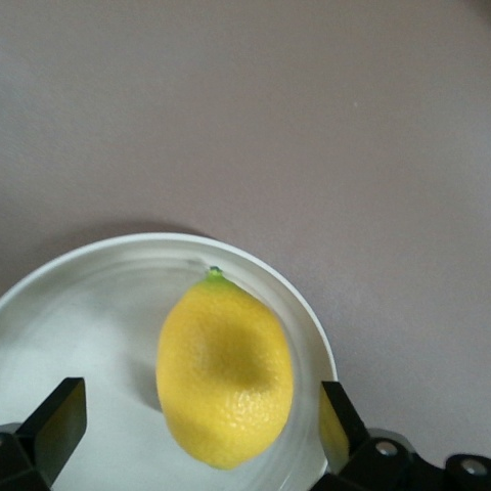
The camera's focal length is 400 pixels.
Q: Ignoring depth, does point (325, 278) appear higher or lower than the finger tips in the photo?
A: higher
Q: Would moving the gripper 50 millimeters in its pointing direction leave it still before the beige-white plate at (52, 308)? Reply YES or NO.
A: NO
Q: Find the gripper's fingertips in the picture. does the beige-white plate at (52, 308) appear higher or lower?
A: higher
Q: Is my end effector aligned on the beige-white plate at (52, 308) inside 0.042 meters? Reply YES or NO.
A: NO
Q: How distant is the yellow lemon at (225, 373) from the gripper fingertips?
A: 1.5 centimeters
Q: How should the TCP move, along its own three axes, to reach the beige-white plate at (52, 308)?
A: 7.5 centimeters to the left, then 3.1 centimeters up, then 3.1 centimeters forward
